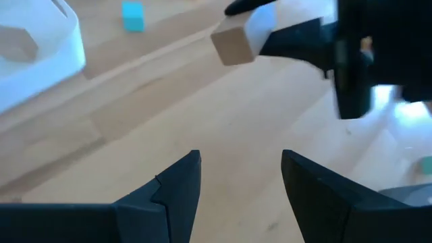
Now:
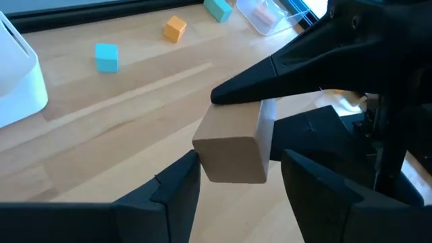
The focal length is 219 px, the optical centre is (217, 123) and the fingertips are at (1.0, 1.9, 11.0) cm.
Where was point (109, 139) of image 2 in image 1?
[144, 94]
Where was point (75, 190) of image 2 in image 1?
[122, 139]
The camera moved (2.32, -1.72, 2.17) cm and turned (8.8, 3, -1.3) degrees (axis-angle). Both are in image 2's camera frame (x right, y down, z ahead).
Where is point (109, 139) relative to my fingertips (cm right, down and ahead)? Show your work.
In image 1: (144, 94)
Lens distortion: small
Without the rotation = (144, 94) rotated by (-8.8, -3, 1.3) degrees = (132, 126)
Shift in x = 132 − 109 = 23 px
Pixels from centre = 132 − 217 = -85 px
Depth = (focal length × move right − pixels from centre × move ahead) / shift = (219 × 2.32 − (-85) × 2.17) / 23 = (508.08 − (-184.45)) / 23 = 692.53 / 23 = 30.1 cm
Right of the camera ≈ -15.1 cm
Down from the camera ≈ 2.1 cm
From the fingertips = (right, down, depth) − fingertips = (-15.1, 2.1, 30.1) − (1.0, 1.9, 11.0) = (-16.1, 0.2, 19.1) cm
If I closed now, would that point be between the fingertips? no
